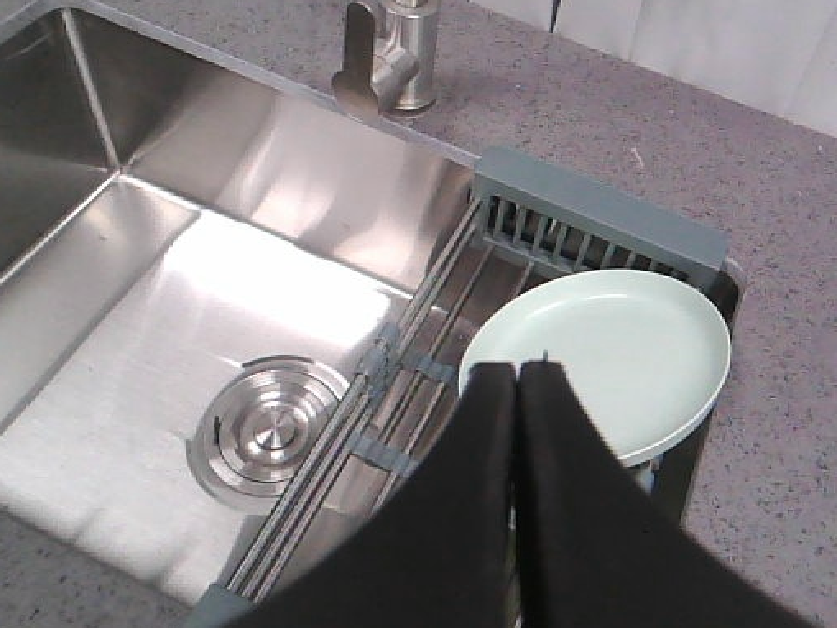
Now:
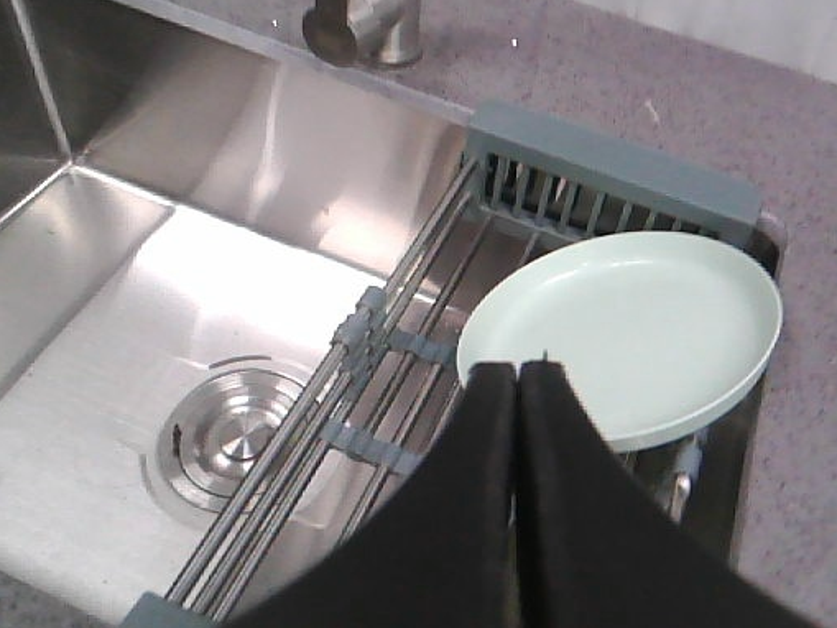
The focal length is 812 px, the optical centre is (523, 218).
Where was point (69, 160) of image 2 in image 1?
[117, 170]
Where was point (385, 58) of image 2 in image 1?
[402, 105]
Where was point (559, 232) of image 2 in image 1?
[552, 262]
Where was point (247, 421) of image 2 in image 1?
[277, 415]
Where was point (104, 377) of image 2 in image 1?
[153, 371]
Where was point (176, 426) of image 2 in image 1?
[216, 418]
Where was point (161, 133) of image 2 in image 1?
[201, 153]
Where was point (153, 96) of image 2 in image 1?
[194, 122]
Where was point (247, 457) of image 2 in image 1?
[276, 447]
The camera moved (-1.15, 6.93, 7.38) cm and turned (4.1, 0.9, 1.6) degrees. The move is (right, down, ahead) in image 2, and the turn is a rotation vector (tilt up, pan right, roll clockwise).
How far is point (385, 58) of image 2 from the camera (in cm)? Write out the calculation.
Same point in image 1: (402, 105)
Lens distortion: small
Corrected for the turn = (402, 105) rotated by (-4.1, -0.9, -1.6) degrees = (388, 167)
Disparity in y = 167 - 58 = 109 px
Pixels from centre = 167 - 218 = -51 px
Depth = (focal length × move down - pixels from centre × move ahead) / disparity = (812 × 6.93 - (-51) × 7.38) / 109 = (5627.16 - (-376.38)) / 109 = 6003.54 / 109 = 55.1 cm
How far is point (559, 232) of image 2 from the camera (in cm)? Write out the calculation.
Same point in image 1: (552, 262)
Lens distortion: small
Corrected for the turn = (552, 262) rotated by (-4.1, -0.9, -1.6) degrees = (541, 320)
Disparity in y = 320 - 232 = 88 px
Pixels from centre = 320 - 218 = 102 px
Depth = (focal length × move down - pixels from centre × move ahead) / disparity = (812 × 6.93 - 102 × 7.38) / 88 = (5627.16 - 752.76) / 88 = 4874.4 / 88 = 55.4 cm
